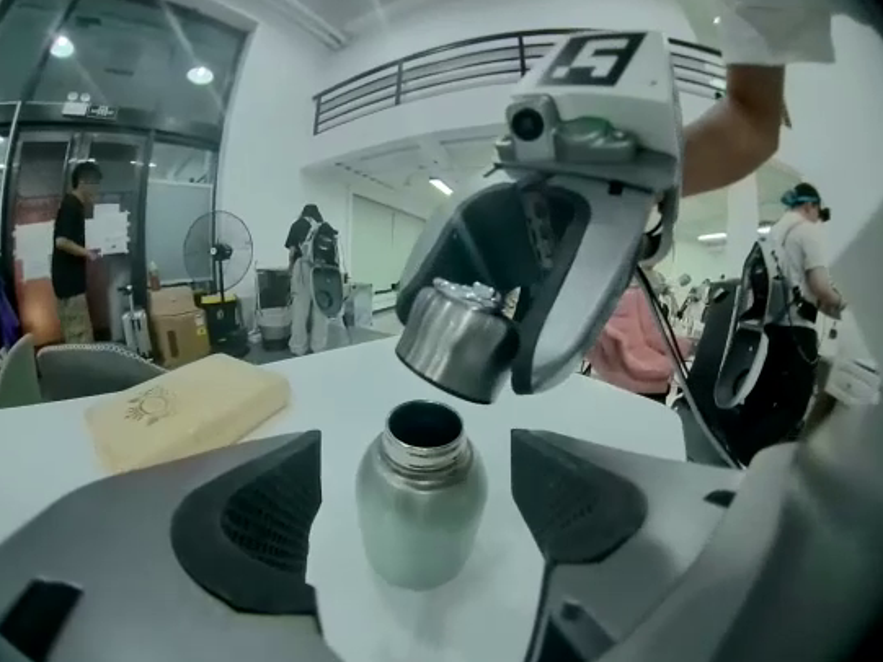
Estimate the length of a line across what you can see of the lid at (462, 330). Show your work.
True size ≈ 4.5 cm
Edge pixels: (440, 386), (482, 283)
Size in pixels = √((482 − 440)² + (386 − 283)²) = 111 px
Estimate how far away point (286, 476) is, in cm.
4.8
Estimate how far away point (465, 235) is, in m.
0.136
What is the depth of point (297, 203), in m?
3.131
